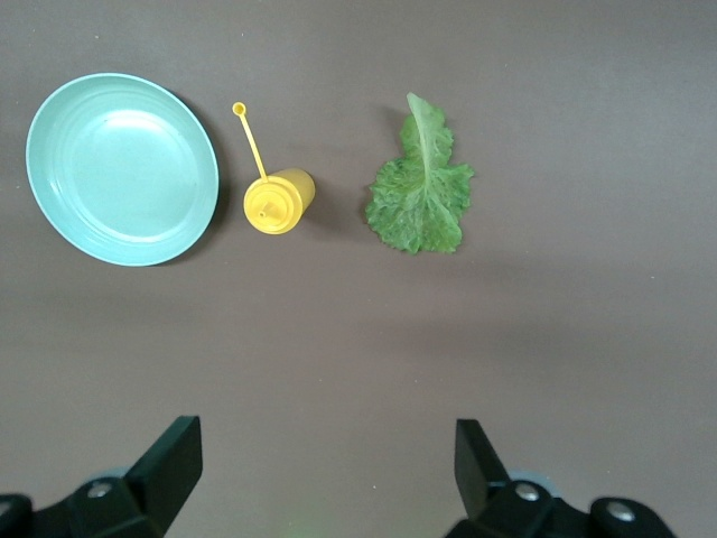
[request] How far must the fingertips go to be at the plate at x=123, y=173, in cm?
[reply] Roughly 42.7 cm.
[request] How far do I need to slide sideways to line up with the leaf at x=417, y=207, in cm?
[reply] 7.5 cm right, more or less.
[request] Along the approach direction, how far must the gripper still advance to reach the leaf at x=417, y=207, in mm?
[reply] 322 mm.
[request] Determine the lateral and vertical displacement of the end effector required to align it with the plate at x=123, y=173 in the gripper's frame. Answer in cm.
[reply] Shift 24.5 cm left and 13.0 cm up.
